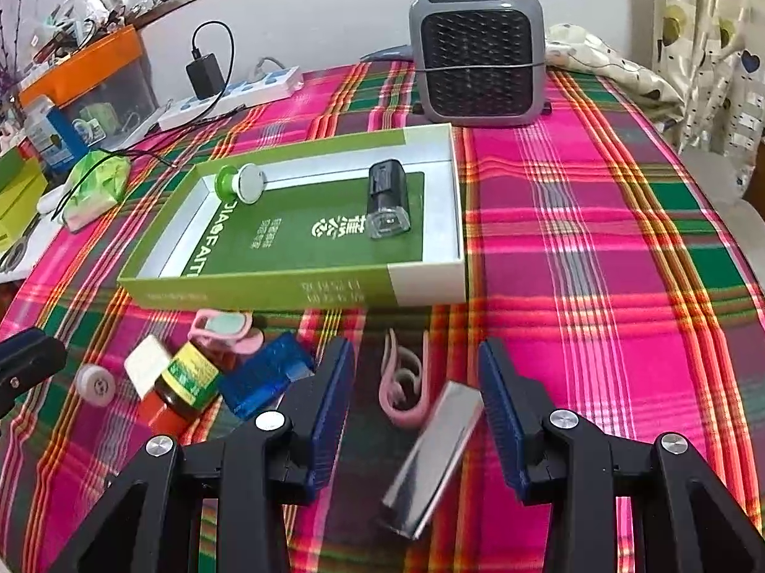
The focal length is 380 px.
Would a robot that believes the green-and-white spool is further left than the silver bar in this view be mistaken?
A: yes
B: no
B
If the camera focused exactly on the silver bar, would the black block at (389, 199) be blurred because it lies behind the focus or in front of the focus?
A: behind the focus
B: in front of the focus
A
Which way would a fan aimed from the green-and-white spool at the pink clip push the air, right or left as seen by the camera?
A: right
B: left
A
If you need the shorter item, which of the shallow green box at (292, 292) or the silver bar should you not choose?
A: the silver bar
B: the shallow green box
B
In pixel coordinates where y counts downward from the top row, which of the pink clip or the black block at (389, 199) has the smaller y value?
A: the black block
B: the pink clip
A
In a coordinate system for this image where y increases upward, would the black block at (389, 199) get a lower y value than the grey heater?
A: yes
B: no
A
